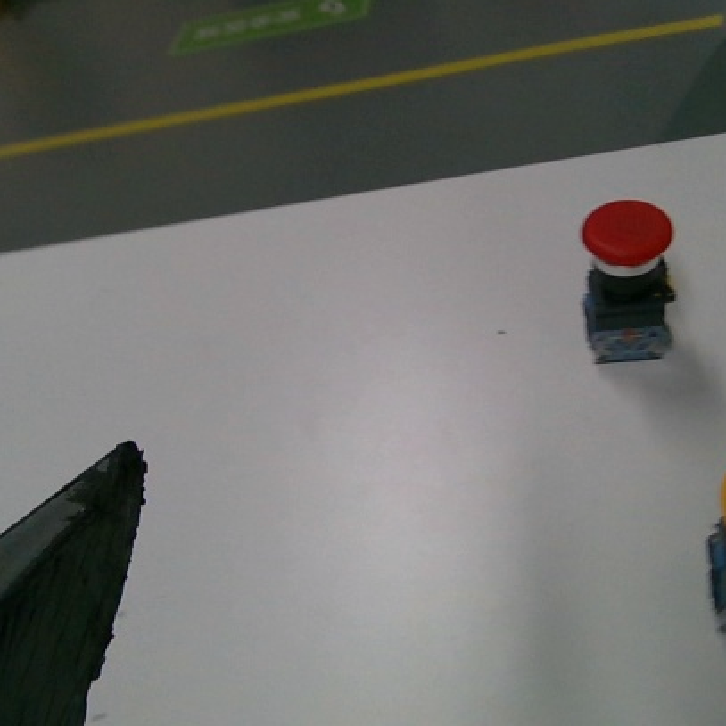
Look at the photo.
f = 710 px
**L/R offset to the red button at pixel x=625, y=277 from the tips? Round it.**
Right 4 in.

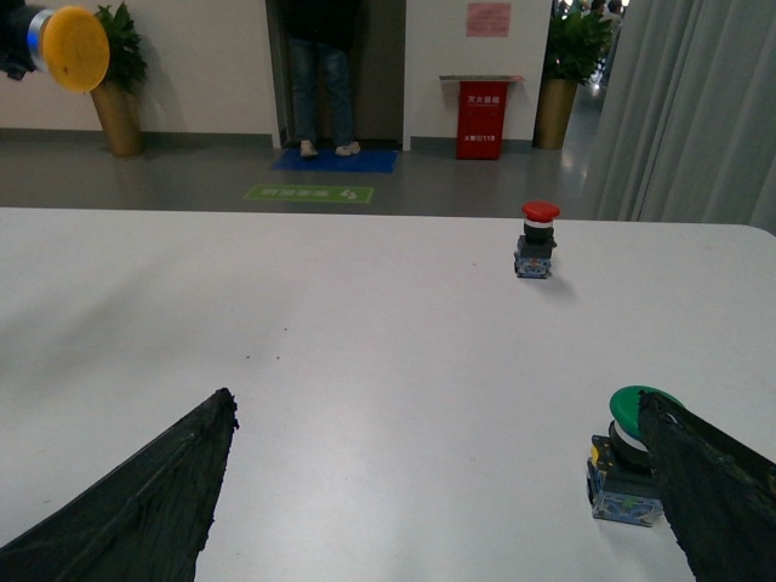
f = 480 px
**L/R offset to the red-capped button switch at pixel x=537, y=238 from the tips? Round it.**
Right 6 in.

